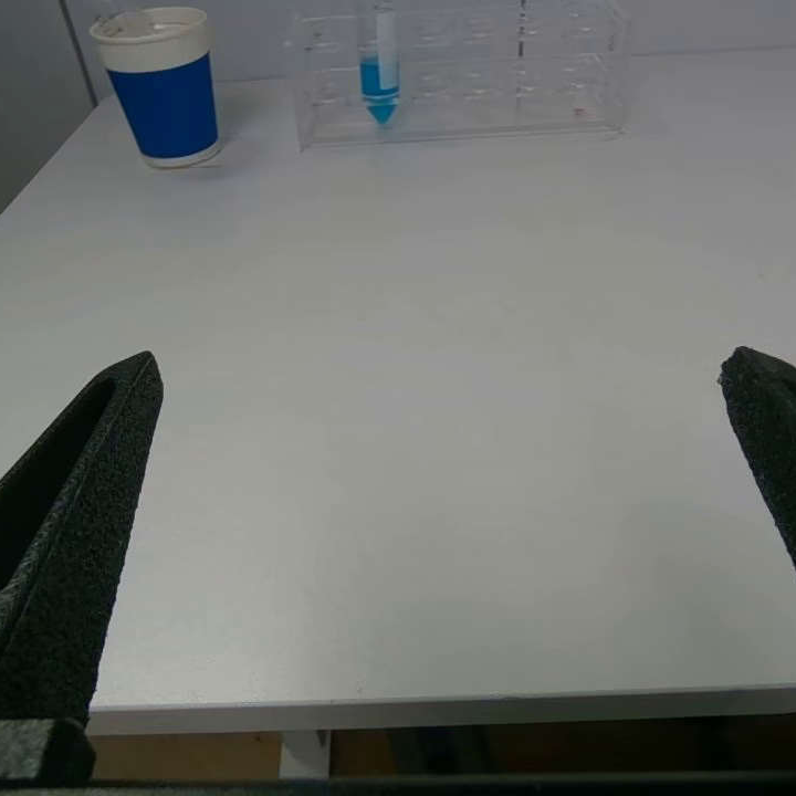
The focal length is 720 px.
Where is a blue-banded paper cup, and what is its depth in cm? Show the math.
Pixel: (153, 42)
Edge pixels: (116, 93), (211, 82)
Size in pixels = √((211 - 116)² + (93 - 82)²) = 96 px
Real size ≈ 6.5 cm
Distance from the camera = focal length × real size / size in pixels = 720 × 6.5 / 96 = 48.8 cm
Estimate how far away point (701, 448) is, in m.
0.278
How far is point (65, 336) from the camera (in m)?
0.366
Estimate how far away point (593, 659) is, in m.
0.216
